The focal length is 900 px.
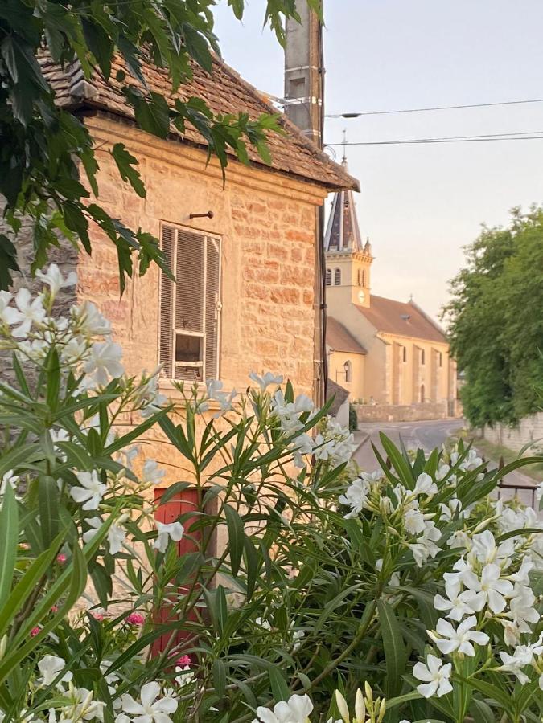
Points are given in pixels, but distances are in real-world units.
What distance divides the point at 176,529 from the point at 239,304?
7.08m

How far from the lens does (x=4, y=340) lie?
4.55 ft

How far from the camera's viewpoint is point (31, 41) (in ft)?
7.52

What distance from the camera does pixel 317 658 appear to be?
1587mm

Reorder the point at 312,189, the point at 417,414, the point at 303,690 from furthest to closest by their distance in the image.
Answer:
the point at 417,414
the point at 312,189
the point at 303,690

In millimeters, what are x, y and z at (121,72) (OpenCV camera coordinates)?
(-495, -951, 2973)

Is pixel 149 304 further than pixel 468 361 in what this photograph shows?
No

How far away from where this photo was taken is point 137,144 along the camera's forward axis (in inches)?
288

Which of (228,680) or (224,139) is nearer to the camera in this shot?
(228,680)

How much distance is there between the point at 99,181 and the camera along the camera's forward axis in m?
6.95

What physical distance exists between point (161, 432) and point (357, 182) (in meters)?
3.45

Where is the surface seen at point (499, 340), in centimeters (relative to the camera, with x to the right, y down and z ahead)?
(1008, -94, 3988)

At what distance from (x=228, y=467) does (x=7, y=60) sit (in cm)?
127

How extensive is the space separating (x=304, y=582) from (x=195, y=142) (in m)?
6.26

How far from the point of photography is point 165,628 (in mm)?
1509

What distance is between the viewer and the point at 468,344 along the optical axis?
41969 millimetres

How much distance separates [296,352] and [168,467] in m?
2.07

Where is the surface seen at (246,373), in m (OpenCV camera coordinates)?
(-0.23, 0.11, 8.30)

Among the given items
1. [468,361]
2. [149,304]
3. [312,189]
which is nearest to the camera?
[149,304]

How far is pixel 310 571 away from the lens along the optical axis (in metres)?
1.69

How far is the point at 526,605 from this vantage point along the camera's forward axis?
4.09 ft

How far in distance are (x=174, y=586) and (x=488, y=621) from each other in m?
0.59

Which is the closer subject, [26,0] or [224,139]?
[26,0]
